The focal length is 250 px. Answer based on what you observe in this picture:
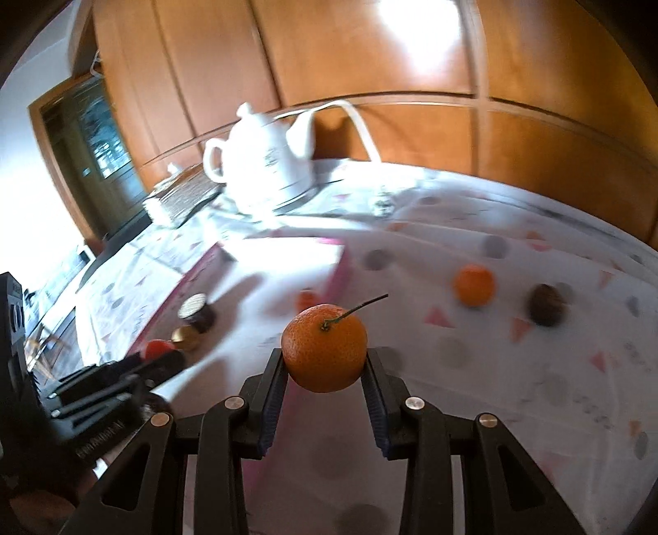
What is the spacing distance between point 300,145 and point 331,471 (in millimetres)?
406

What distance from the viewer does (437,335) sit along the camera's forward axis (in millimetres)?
188

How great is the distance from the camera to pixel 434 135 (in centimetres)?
32.2

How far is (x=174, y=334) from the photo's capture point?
0.702 feet

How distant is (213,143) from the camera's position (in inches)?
14.76

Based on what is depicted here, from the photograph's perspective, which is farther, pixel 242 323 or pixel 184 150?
pixel 184 150

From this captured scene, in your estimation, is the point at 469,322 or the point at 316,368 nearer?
the point at 316,368

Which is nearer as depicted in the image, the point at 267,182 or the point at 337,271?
the point at 337,271

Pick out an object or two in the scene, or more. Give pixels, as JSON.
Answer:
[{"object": "dark brown fruit", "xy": [546, 305]}]

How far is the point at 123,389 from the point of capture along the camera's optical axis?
10.2cm

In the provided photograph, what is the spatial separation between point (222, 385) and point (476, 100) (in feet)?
1.56

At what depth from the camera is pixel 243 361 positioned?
0.20 metres

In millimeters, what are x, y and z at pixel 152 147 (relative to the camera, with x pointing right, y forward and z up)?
(-741, 789, 611)

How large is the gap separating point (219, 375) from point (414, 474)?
191mm

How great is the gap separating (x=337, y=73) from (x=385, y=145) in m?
0.16

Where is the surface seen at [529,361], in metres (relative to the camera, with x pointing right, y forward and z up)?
(0.169, 0.150, -0.060)

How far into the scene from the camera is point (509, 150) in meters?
0.26

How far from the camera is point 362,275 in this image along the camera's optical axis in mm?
252
